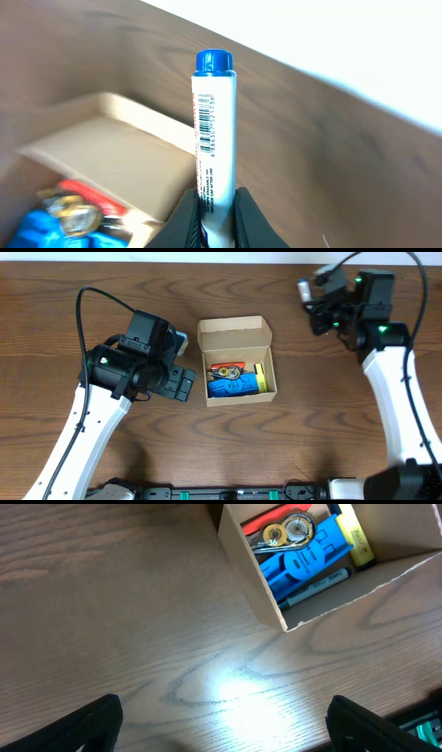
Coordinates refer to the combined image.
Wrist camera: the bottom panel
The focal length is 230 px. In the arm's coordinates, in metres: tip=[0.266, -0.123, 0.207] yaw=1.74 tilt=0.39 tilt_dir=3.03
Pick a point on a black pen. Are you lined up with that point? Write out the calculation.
Black pen: at (314, 586)
Spot straight below the gripper: (204, 639)
Gap right in the image ≈ 0.147 m
Gap up in the image ≈ 0.073 m
Image right, in the arm's axes = (cos(yaw), sin(yaw)) = (cos(1.74), sin(1.74)) = (-0.168, 0.986)
Image up, in the arm's axes = (-sin(yaw), cos(yaw)) = (-0.986, -0.168)
Move = gap right · image right + gap up · image up = 0.147 · (-0.168, 0.986) + 0.073 · (-0.986, -0.168) = (-0.097, 0.133) m
Goal = tip + move = (0.266, -0.123) + (-0.097, 0.133) = (0.169, 0.010) m
Length of the move = √((-0.097)² + 0.133²) = 0.165 m
Lined up (within 0.02 m)? 0.165 ≥ 0.02, so no
